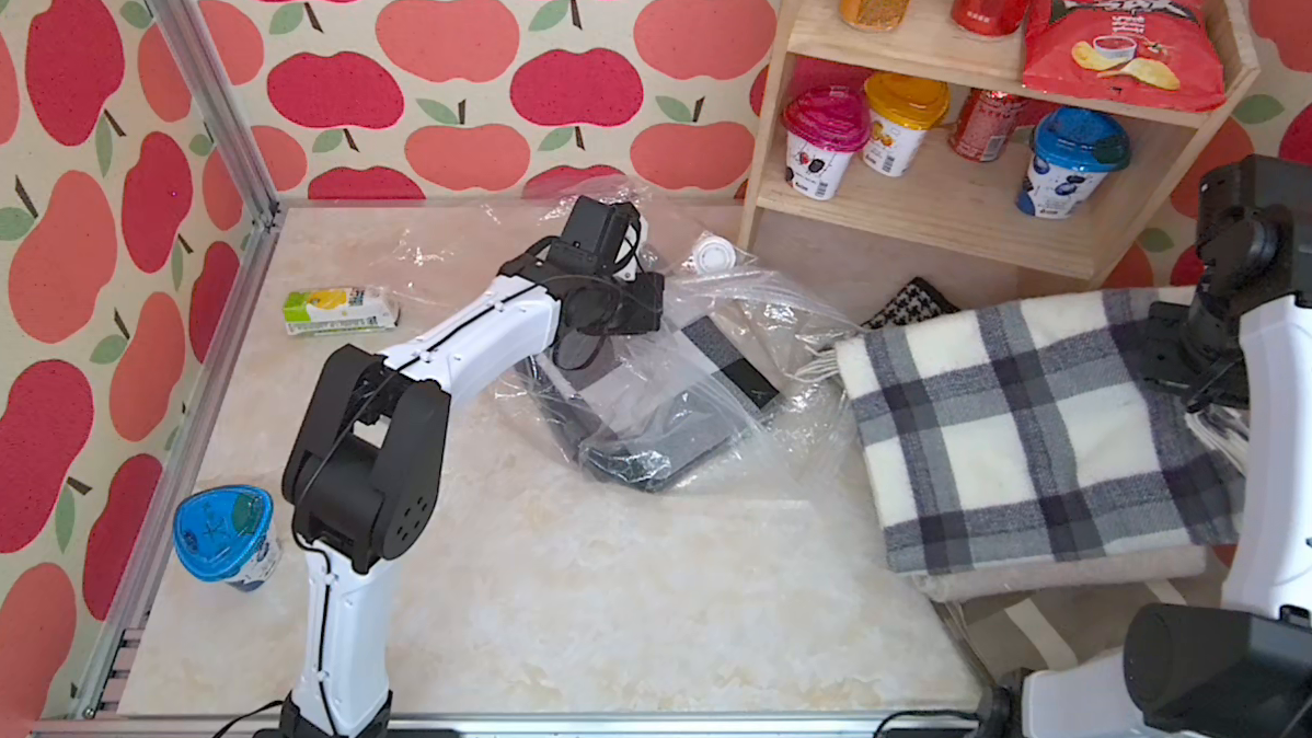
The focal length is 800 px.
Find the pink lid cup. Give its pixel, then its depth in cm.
(823, 125), 86.8 cm
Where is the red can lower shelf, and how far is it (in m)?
(982, 125), 0.930 m
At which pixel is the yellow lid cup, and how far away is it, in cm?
(901, 108), 89.5 cm
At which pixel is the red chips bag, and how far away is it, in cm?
(1174, 54), 70.1 cm
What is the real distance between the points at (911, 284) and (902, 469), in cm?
32.7
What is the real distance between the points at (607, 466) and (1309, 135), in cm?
77.5
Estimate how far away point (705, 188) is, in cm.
126.7
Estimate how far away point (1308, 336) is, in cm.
44.0
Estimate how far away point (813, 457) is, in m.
0.902
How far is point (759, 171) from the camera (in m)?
0.913
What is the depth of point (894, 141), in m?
0.920
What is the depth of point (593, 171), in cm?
123.8
